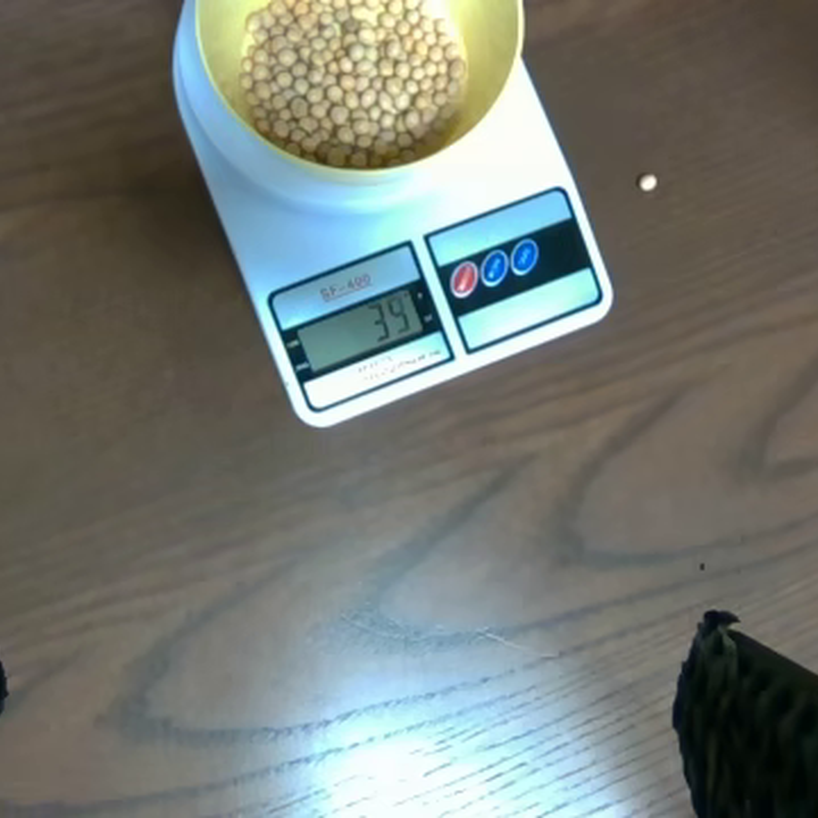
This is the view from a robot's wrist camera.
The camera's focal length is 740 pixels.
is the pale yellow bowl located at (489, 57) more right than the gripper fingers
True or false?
true
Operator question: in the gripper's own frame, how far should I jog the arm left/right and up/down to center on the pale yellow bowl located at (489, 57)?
right 0.056 m, then up 0.069 m
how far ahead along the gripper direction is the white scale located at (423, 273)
0.244 m
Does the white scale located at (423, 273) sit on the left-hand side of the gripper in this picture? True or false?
false
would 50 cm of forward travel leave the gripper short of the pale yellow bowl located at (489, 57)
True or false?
false
